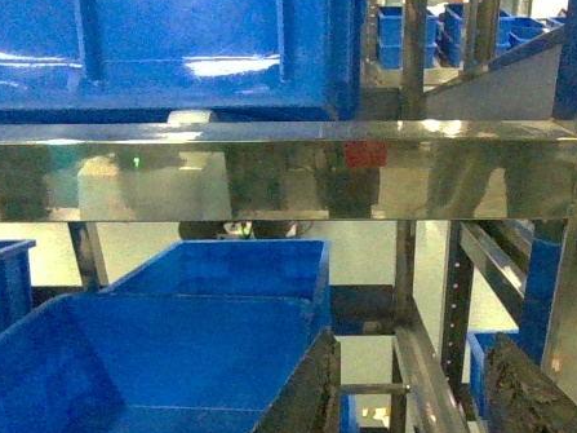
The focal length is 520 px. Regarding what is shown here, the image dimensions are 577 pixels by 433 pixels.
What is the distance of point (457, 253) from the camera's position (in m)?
0.936

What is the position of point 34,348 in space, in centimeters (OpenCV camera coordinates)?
(-28.6, 15.0, 61.3)

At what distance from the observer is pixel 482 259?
0.746 metres

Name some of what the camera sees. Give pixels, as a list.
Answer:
- shelf (310,172)

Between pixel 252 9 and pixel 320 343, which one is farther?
pixel 252 9

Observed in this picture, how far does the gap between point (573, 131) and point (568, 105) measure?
0.045ft

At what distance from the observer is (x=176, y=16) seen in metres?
0.277

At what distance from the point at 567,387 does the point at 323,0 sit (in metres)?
0.241

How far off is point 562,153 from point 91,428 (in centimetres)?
65.1

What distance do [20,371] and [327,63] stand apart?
507 mm

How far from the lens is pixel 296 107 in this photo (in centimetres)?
28.2

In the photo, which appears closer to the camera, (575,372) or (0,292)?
(575,372)

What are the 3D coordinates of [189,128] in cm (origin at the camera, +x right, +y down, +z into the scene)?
(-4.6, -4.1, 25.0)

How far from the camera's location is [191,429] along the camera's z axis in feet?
2.153

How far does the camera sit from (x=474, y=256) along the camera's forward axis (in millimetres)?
795

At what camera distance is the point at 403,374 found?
0.790m

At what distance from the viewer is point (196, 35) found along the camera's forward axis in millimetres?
278

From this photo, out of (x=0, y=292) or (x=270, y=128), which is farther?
(x=0, y=292)
